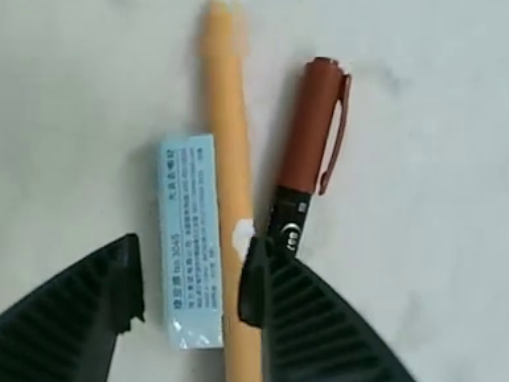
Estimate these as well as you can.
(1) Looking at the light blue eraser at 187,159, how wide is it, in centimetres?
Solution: 1.7
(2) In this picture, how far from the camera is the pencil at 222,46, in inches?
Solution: 7.5
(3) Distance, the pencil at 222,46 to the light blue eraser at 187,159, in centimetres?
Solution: 3.9
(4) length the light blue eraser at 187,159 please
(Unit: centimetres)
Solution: 6.2
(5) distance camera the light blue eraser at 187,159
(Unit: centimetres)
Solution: 18.1
